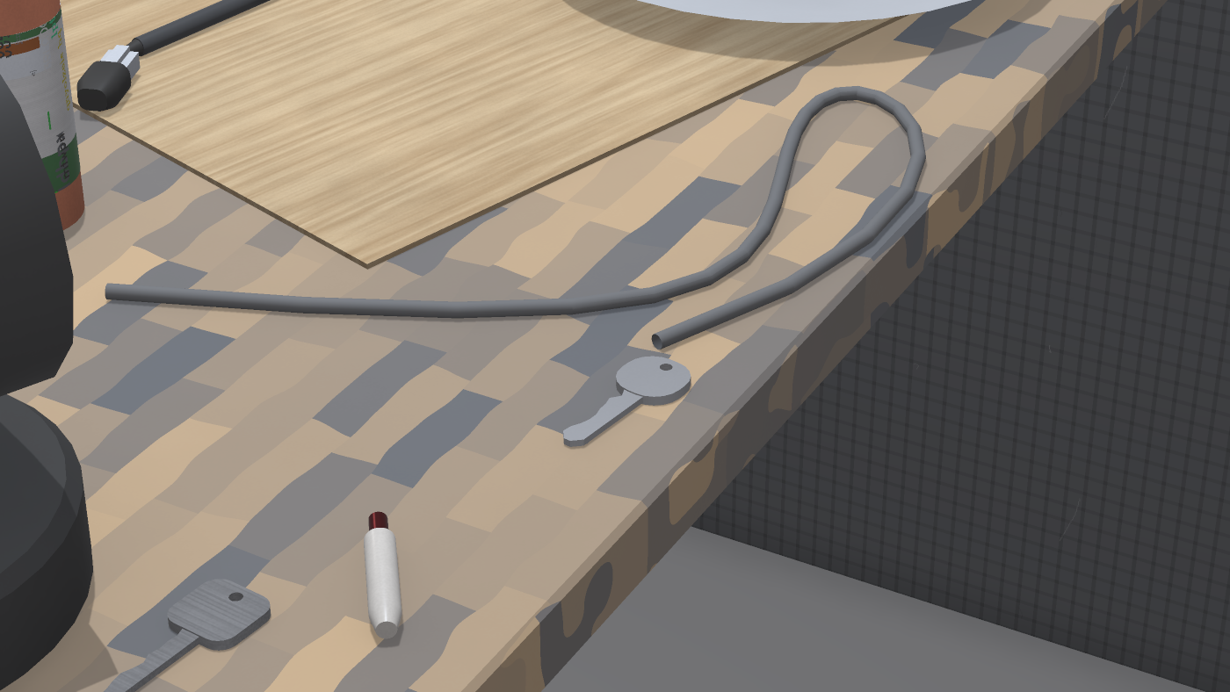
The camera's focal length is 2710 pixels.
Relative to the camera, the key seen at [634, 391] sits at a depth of 827 millimeters.
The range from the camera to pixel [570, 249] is 907 millimeters.
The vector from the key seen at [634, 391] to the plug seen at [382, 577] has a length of 123 millimeters.
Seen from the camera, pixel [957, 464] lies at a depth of 1731 millimeters.
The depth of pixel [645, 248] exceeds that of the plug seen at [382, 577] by 169 millimeters.
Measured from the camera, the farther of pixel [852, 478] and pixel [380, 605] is pixel [852, 478].
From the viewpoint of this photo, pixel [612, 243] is 910 millimeters away.
